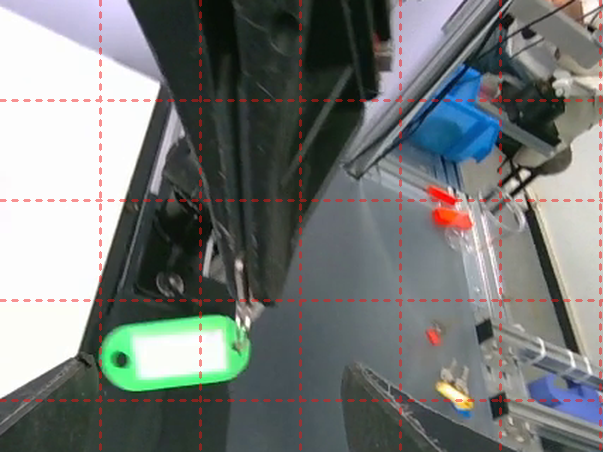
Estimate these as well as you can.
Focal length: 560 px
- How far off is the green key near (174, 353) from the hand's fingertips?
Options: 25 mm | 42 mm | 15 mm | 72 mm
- 25 mm
